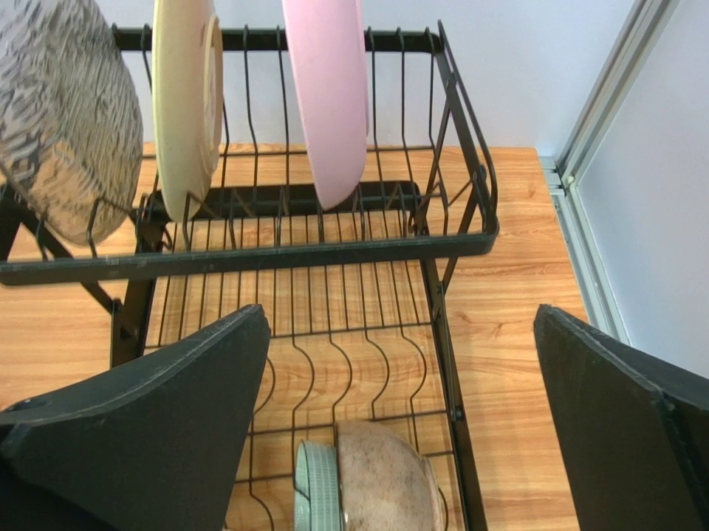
**distance from fingertips to the pink plate at 325,49? Roughly is fine.**
119 mm.

